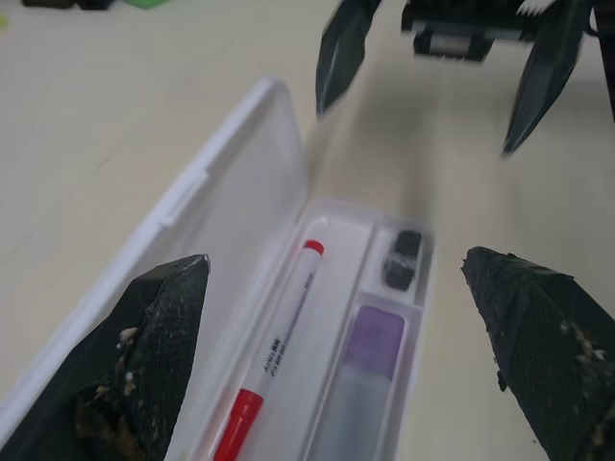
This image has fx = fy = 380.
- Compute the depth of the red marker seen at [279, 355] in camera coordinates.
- About 0.202 m from the camera.
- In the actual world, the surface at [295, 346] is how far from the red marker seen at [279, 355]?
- Around 0.010 m, point to point.
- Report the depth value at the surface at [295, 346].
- Looks like 0.206 m.
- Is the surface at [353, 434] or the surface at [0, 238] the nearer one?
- Looks like the surface at [353, 434].
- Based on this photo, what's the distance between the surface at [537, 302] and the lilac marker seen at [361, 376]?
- 0.139 m or so.
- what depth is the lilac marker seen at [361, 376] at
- 0.196 m, roughly.
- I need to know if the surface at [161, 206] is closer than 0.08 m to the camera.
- no
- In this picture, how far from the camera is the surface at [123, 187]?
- I'd say 0.282 m.
